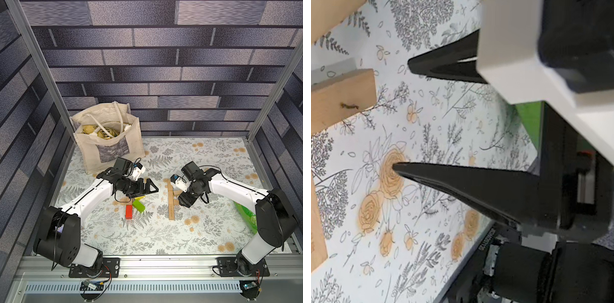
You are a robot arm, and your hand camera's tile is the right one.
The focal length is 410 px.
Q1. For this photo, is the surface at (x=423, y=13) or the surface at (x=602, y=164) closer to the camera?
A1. It looks like the surface at (x=602, y=164) is nearer.

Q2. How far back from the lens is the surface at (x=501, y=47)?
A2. Approximately 5.8 inches.

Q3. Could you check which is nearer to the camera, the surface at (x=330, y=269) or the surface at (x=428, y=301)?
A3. The surface at (x=330, y=269), by the look of it.

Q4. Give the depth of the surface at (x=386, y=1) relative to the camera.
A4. It's 12.3 inches away.

